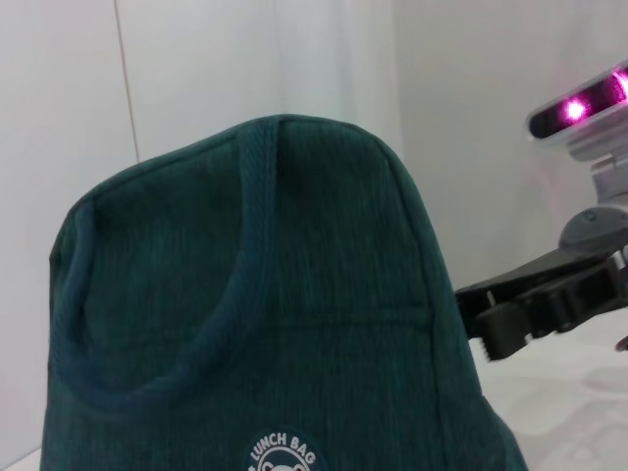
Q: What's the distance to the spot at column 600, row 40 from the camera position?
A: That's 4.8 feet.
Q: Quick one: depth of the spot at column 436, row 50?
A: It's roughly 5.1 feet from the lens.
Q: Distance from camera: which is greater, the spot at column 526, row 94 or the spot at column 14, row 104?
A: the spot at column 526, row 94
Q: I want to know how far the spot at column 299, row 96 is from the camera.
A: It's about 3.2 feet away.
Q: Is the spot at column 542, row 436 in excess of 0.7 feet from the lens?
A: yes
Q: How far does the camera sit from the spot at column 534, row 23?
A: That's 4.9 feet.
